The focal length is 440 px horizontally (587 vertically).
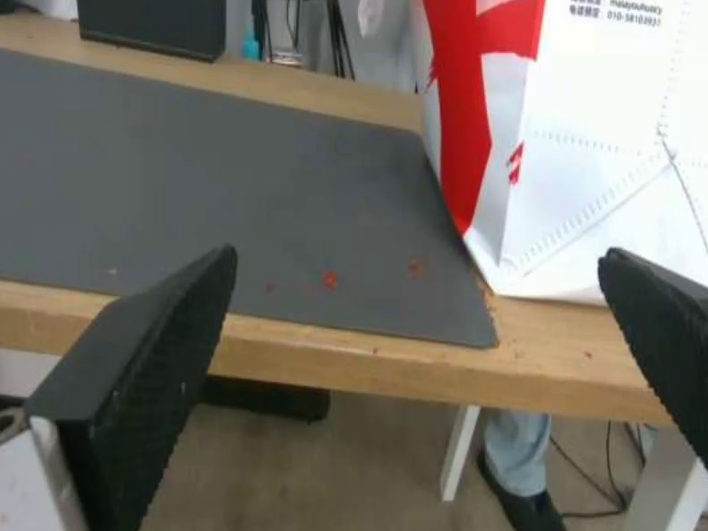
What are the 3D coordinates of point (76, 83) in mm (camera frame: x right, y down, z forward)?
(-325, -161, 530)

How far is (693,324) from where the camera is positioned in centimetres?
8.1

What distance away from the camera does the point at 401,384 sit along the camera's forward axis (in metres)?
0.254

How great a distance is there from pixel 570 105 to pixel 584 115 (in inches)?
0.42

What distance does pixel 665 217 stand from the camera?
11.40 inches

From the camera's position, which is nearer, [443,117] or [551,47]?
[551,47]

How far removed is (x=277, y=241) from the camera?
0.324m

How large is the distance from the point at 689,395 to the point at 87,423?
0.108 meters

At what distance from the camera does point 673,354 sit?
3.43 inches

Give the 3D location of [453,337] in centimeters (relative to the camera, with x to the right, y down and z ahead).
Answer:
(6.1, 3.3, 26.6)

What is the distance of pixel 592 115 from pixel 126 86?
1.730 feet

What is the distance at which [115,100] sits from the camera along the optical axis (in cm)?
50.5

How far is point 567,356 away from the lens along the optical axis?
267mm

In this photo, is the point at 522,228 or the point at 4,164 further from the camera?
the point at 4,164

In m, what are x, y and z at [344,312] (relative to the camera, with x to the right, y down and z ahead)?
(-0.005, 0.021, 0.270)

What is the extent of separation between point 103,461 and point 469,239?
295 millimetres

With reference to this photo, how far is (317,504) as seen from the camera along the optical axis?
1.160 meters

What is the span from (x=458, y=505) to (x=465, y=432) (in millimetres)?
178

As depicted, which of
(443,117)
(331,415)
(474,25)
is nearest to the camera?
(474,25)

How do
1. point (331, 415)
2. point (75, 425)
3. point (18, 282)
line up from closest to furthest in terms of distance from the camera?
point (75, 425) → point (18, 282) → point (331, 415)

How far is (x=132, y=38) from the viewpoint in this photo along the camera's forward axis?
2.368 ft

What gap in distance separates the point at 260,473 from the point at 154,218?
0.988 meters

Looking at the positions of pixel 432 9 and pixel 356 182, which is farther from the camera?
pixel 356 182
